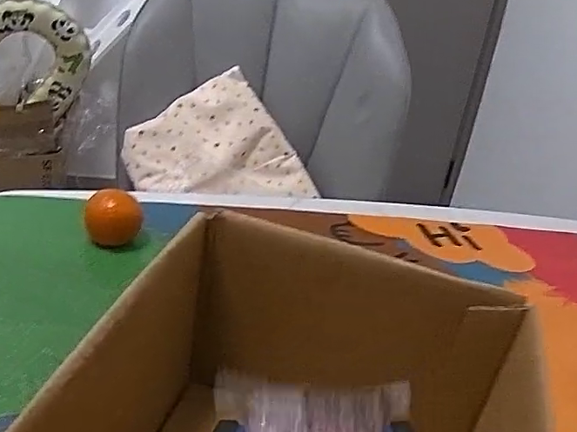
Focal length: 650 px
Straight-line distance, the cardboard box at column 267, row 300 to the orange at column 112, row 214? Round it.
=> 7in
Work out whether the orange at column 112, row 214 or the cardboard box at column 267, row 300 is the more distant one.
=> The orange is more distant.
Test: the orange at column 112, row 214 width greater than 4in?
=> No.
